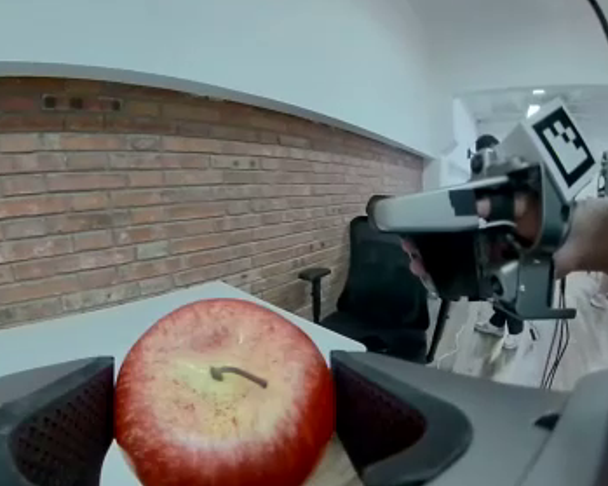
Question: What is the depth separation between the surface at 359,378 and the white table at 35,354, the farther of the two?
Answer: 25.9 centimetres behind.

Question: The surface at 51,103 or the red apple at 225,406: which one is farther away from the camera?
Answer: Looks like the surface at 51,103.

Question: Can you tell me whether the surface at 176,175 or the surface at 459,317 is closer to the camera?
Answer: The surface at 176,175 is nearer.

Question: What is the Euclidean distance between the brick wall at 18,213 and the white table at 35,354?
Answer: I'd say 35.9 centimetres.

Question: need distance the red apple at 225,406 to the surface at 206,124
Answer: The distance is about 92.8 centimetres.

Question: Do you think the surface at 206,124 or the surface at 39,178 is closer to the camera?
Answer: the surface at 39,178

